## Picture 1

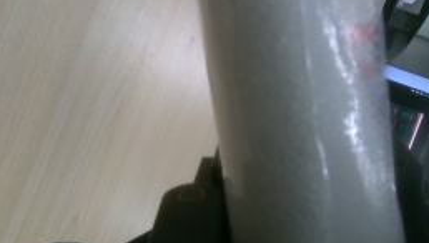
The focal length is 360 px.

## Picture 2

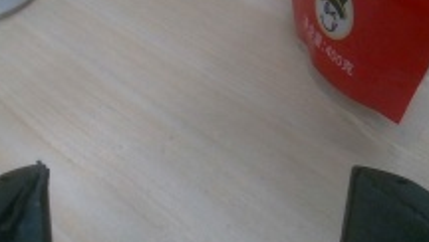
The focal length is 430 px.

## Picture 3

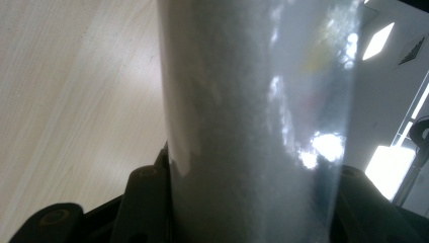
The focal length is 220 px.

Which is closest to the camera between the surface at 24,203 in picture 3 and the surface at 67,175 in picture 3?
That would be the surface at 24,203 in picture 3.
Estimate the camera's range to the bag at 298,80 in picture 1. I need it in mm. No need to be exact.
61 millimetres, roughly.
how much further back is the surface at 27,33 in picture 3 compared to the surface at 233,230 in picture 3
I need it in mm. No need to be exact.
My estimate is 91 millimetres.
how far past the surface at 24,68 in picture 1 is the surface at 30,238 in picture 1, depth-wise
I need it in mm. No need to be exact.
Around 61 millimetres deeper.
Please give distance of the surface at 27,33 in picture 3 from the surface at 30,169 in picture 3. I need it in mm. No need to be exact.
I get 131 millimetres.
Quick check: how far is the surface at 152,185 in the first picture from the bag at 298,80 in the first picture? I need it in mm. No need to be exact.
About 375 millimetres, straight-line.
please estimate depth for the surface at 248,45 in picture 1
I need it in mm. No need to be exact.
I'd estimate 63 millimetres.
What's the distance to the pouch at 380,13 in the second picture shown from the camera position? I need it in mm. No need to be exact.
140 millimetres.
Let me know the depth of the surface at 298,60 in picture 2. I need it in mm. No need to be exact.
The depth is 196 millimetres.
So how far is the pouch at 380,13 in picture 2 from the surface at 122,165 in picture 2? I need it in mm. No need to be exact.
They're about 97 millimetres apart.
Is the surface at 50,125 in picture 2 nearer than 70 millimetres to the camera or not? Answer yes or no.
No.
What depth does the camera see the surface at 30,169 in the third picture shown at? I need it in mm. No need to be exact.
That's 211 millimetres.
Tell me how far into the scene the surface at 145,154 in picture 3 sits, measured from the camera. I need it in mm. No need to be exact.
I'd say 436 millimetres.
